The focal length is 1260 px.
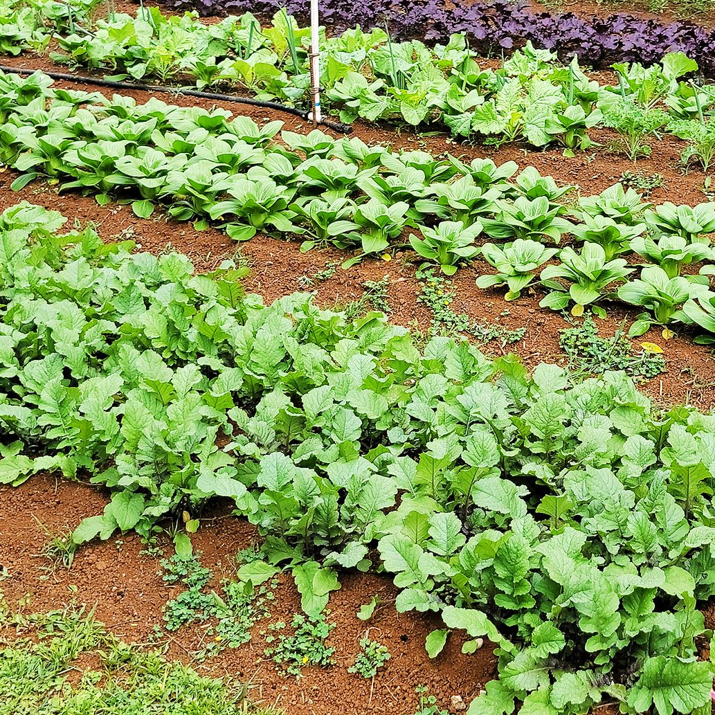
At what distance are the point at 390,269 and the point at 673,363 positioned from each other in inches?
47.7

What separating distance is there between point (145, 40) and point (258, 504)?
4335 mm

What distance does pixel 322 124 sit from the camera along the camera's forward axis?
6.26 meters

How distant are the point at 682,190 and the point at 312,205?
158 cm

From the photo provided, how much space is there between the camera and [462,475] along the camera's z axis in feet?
10.2

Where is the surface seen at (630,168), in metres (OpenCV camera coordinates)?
(1.23, -0.85, 5.54)

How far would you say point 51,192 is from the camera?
18.8 ft

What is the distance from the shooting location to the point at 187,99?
6.74m

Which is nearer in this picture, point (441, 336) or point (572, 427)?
point (572, 427)

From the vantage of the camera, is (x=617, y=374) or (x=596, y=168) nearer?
(x=617, y=374)

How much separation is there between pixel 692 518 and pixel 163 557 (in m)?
1.35

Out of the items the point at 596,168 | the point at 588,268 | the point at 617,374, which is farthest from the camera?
the point at 596,168

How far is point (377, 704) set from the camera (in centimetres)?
292

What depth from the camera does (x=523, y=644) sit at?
287 centimetres

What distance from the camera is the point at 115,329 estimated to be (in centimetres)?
392

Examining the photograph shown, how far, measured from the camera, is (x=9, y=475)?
3.67m

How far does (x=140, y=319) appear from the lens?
12.7 feet

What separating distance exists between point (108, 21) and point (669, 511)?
560 centimetres

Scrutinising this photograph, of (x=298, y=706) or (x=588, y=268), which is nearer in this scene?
(x=298, y=706)

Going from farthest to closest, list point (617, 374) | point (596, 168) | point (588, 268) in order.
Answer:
1. point (596, 168)
2. point (588, 268)
3. point (617, 374)

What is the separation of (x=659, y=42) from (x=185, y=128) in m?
2.73

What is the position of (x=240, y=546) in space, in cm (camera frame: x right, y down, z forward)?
(-29, 48, 340)

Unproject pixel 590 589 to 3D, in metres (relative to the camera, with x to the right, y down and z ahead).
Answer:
(0.50, 0.49, 2.76)
